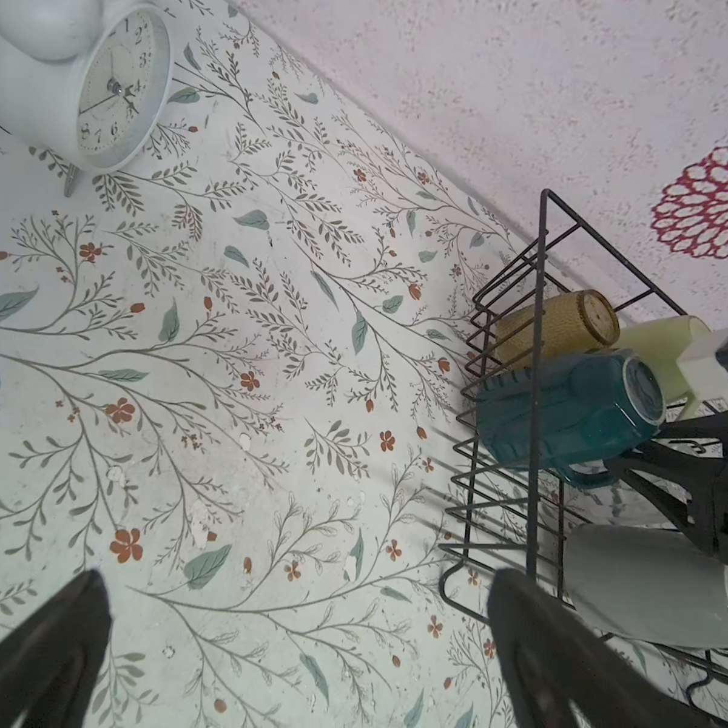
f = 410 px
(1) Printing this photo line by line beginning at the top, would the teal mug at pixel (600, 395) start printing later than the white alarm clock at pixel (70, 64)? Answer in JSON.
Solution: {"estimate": "yes"}
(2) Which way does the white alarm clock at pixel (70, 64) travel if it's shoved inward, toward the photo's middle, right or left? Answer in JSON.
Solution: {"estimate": "right"}
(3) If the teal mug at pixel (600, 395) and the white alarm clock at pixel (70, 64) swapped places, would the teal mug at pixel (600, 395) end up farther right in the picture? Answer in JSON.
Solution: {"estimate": "no"}
